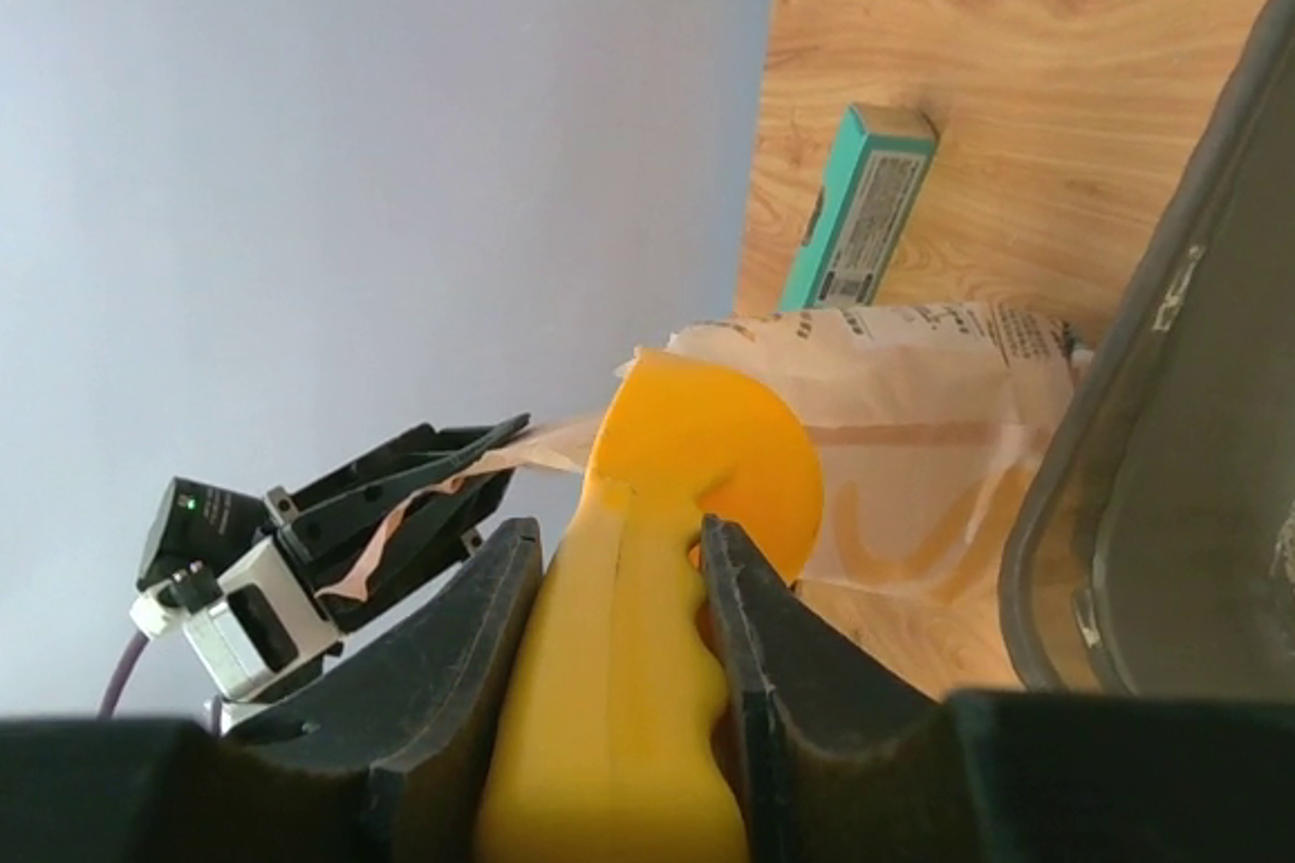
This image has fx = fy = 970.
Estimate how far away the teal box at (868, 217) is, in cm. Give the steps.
Real size ≈ 5.6 cm
Opposite edges: (818, 200), (901, 228)
Size in the image = √((901 - 818)² + (228 - 200)²) = 88 px
Distance = focal length · real size / size in the image = 970 · 5.6 / 88 = 61.7 cm
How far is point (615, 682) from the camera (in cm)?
9.7
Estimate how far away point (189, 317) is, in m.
0.908
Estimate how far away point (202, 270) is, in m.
0.897
